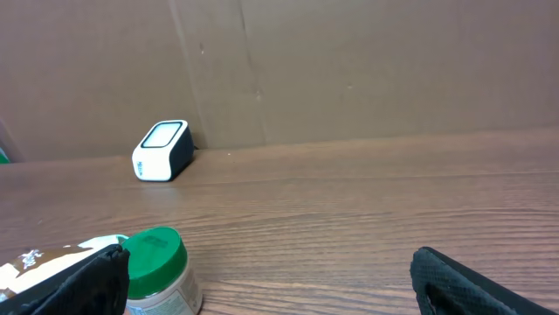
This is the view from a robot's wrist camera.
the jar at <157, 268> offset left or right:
10.3 centimeters left
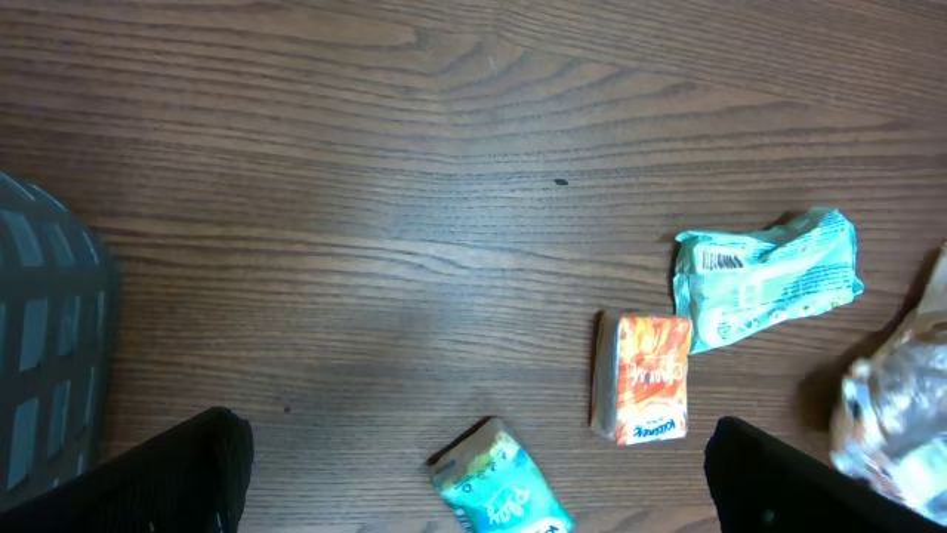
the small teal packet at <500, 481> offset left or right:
1.4 centimeters right
